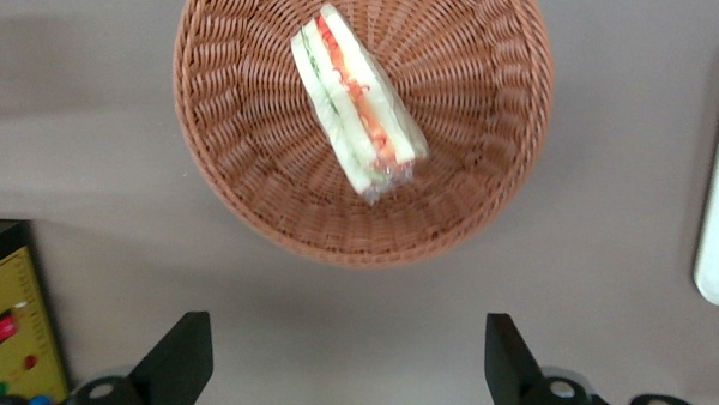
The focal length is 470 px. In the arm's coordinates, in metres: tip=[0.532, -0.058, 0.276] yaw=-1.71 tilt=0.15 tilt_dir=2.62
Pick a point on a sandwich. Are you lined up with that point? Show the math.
Sandwich: pixel (374, 134)
Spot straight below the gripper: (379, 183)
Gap right in the picture ≈ -0.003 m
Gap up in the picture ≈ 0.029 m
Picture right, in the arm's axes = (cos(yaw), sin(yaw)) = (cos(-1.71), sin(-1.71)) = (-0.139, -0.990)
Picture up, in the arm's axes = (-sin(yaw), cos(yaw)) = (0.990, -0.139)
Move = gap right · picture right + gap up · picture up = -0.003 · (-0.139, -0.990) + 0.029 · (0.990, -0.139) = (0.029, -0.001) m
Target = tip + move = (0.532, -0.058) + (0.029, -0.001) = (0.561, -0.059) m
Distance to move = √(0.029² + (-0.001)²) = 0.029 m
Lined up (within 0.02 m)? 0.029 ≥ 0.02, so no
